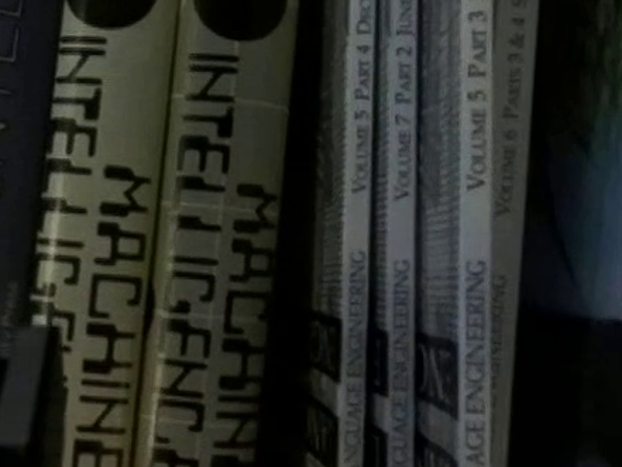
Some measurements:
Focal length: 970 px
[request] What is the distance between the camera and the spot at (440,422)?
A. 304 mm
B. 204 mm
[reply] B
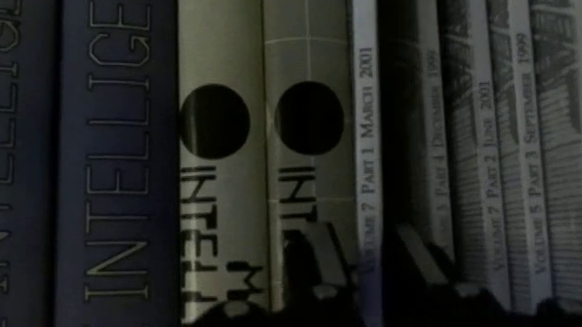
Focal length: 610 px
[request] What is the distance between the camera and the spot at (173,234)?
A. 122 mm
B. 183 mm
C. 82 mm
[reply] B
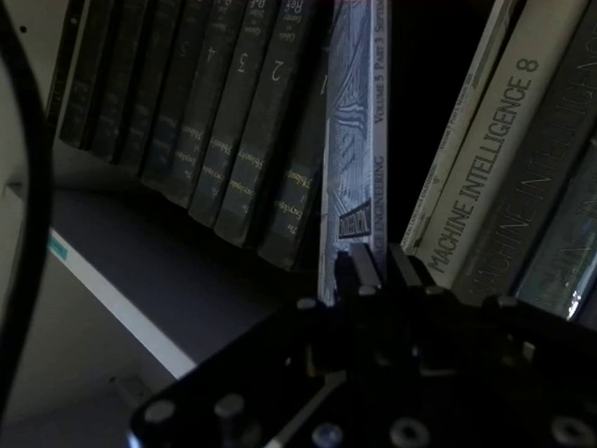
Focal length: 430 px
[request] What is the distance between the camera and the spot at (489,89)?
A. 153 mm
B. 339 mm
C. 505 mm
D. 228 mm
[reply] B
